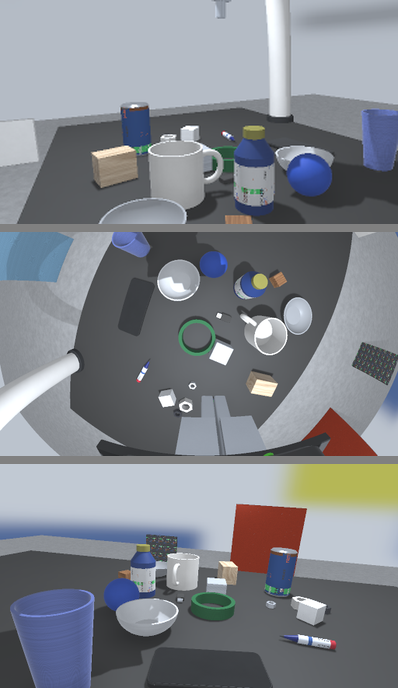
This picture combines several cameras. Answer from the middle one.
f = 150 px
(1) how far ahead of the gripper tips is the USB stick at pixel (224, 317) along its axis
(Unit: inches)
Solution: approximately 11.1 inches
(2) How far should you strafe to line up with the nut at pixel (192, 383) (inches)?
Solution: left by 1.3 inches
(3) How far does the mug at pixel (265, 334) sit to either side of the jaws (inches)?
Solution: right by 6.7 inches
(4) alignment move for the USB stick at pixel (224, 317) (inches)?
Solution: right by 2.0 inches and up by 2.2 inches
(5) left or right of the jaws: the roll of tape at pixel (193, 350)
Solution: left
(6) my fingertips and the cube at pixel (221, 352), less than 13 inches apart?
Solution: yes
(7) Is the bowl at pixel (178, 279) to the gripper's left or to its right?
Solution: left
